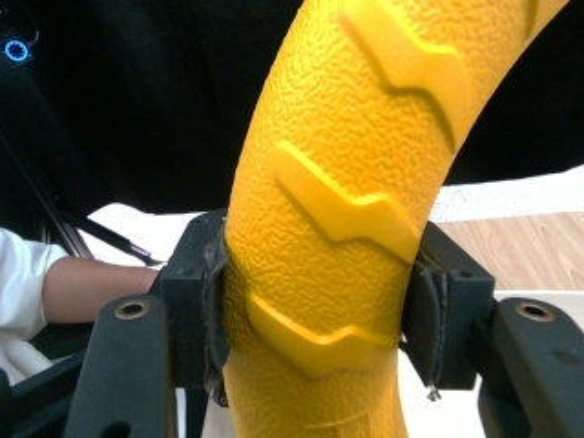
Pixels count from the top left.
Query: The yellow roller located at <327, 219> is how far from the camera?
Options: 0.04 metres | 0.01 metres | 0.07 metres | 0.02 metres
Result: 0.07 metres
Query: which of the spot at <70, 331> and the spot at <137, 93> does the camera see from farther away
Options: the spot at <137, 93> | the spot at <70, 331>
Result: the spot at <137, 93>
Query: Between the spot at <39, 81> and the yellow roller located at <327, 219>, how far is it?
Options: 1.39 metres | 2.93 metres | 4.25 metres | 2.02 metres
Result: 1.39 metres
Query: Which one is less deep in the scene, the spot at <39, 81> or the spot at <168, 179>?
Options: the spot at <39, 81> | the spot at <168, 179>
Result: the spot at <39, 81>
Query: What's the as-the-crow-flies distance from the spot at <28, 135> to the spot at <70, 331>?
Options: 0.43 metres | 1.04 metres | 0.67 metres | 1.63 metres
Result: 1.04 metres
Query: Range to the spot at <490, 146>?
Options: 1.30 metres | 0.76 metres
Result: 1.30 metres
Query: Depth of the spot at <535, 125> from the viewer?
Options: 0.58 metres | 1.25 metres
Result: 1.25 metres
